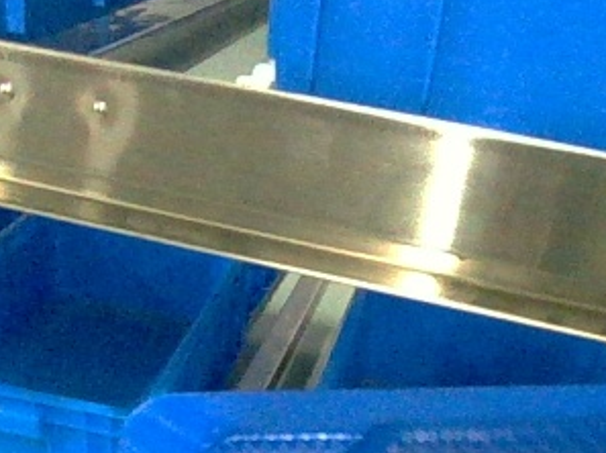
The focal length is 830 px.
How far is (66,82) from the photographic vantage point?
0.442 meters

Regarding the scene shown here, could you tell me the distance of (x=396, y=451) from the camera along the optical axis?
7.9cm

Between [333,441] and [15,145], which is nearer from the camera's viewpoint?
[333,441]

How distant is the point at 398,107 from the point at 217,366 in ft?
2.101

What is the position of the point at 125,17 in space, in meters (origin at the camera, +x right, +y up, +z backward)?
(-0.114, 0.134, -0.540)

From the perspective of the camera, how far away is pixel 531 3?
0.416 metres

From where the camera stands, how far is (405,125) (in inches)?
15.47

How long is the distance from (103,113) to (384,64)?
15.3 centimetres

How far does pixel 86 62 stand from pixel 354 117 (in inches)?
5.64

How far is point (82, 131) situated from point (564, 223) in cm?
25.6

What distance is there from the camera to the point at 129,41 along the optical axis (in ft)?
1.648

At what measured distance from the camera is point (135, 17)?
54.2cm

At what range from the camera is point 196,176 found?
0.441 meters

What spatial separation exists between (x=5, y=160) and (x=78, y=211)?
2.11 inches

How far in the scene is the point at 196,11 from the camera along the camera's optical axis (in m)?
0.583

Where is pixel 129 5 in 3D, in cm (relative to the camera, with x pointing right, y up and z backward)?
(-12.7, 16.1, -61.6)

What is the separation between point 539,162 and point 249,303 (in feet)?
2.798

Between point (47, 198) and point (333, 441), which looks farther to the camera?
point (47, 198)

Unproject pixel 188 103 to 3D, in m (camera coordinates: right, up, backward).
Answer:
(-0.058, 0.062, -0.423)

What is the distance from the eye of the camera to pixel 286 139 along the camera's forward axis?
0.415 m
